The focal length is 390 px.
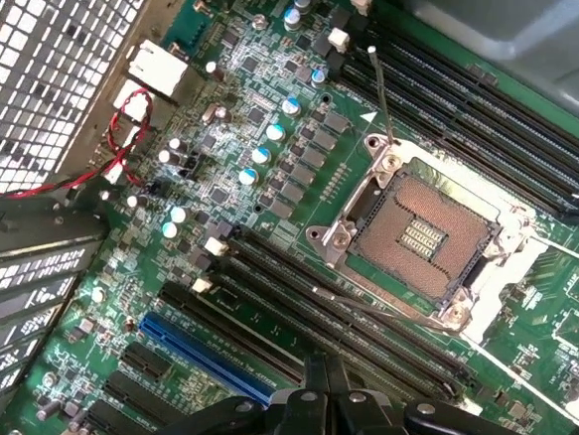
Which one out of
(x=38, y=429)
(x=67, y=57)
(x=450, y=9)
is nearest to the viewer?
(x=67, y=57)

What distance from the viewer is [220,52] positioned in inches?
8.02

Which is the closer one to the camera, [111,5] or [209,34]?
[111,5]

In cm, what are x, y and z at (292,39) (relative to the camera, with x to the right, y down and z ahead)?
(0.2, -9.2, 20.1)

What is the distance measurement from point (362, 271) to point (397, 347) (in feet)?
0.143

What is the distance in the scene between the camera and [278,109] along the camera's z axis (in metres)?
0.203

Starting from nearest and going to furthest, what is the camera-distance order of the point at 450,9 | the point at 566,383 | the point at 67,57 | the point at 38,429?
the point at 67,57, the point at 450,9, the point at 566,383, the point at 38,429

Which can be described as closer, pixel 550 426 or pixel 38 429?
pixel 550 426

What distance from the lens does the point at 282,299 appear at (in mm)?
205

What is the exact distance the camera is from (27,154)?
0.157 meters

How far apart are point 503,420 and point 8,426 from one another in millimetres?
278

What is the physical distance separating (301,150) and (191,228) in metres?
0.073

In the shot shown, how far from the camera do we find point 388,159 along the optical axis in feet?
0.637

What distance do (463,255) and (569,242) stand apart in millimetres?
54

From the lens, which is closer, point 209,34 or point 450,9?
point 450,9

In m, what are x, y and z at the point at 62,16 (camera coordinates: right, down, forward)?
(-0.078, -0.069, 0.134)

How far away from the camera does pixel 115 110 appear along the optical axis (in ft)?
0.617

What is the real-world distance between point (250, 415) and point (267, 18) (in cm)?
18.4

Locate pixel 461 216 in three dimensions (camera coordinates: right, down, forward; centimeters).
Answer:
(8.7, -0.1, 19.8)

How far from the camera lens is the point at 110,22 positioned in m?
0.156

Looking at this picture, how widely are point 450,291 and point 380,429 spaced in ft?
0.423

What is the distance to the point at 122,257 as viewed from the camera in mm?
216

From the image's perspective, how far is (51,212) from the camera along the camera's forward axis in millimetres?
191
